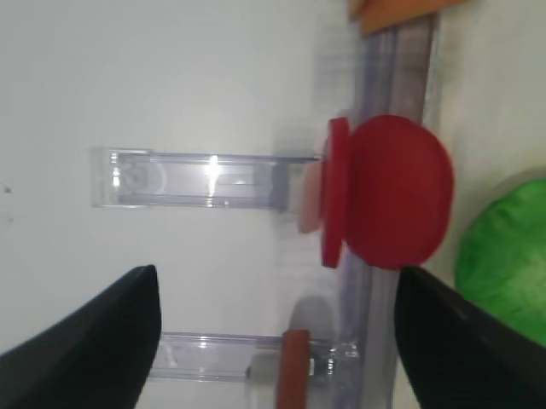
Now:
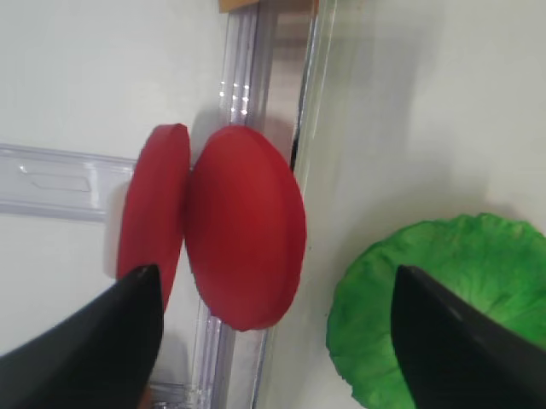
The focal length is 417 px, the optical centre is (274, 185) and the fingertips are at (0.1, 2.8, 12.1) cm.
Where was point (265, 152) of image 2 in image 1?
[419, 131]
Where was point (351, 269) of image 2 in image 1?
[474, 225]
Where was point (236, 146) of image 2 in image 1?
[389, 129]
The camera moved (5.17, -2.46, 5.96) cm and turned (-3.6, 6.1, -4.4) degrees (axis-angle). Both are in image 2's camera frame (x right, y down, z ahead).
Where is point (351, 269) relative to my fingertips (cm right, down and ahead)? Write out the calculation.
In image 1: (474, 225)
Lens distortion: small
Without the rotation = (474, 225) rotated by (3.6, -6.1, 4.4) degrees = (419, 210)
Parallax in x = 419 - 351 = 68 px
Pixels from centre = 419 - 274 = 145 px
Depth = (focal length · move right - pixels from centre · move ahead) / parallax = (417 · 5.17 - 145 · 5.96) / 68 = (2155.89 - 864.2) / 68 = 1291.69 / 68 = 19.0 cm
Right of the camera = (x - centre x) · depth / focal length = (351 - 274) · 19.0 / 417 = 3.5 cm
Down from the camera = (y - centre y) · depth / focal length = (269 - 185) · 19.0 / 417 = 3.8 cm
Offset = (right, down, depth) - fingertips = (3.5, 3.8, 19.0) - (0.1, 2.8, 12.1) = (3.4, 1.0, 6.9) cm
Would closing now pinch that exact spot? no
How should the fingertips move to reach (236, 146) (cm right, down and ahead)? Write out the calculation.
In image 1: (389, 129)
Lens distortion: small
Without the rotation = (389, 129) rotated by (3.6, -6.1, 4.4) degrees = (348, 111)
Parallax in x = 348 - 236 = 112 px
Pixels from centre = 348 - 274 = 74 px
Depth = (focal length · move right - pixels from centre · move ahead) / parallax = (417 · 5.17 - 74 · 5.96) / 112 = (2155.89 - 441.04) / 112 = 1714.85 / 112 = 15.3 cm
Right of the camera = (x - centre x) · depth / focal length = (236 - 274) · 15.3 / 417 = -1.4 cm
Down from the camera = (y - centre y) · depth / focal length = (146 - 185) · 15.3 / 417 = -1.4 cm
Offset = (right, down, depth) - fingertips = (-1.4, -1.4, 15.3) - (0.1, 2.8, 12.1) = (-1.5, -4.2, 3.2) cm
Would closing now pinch that exact spot? no
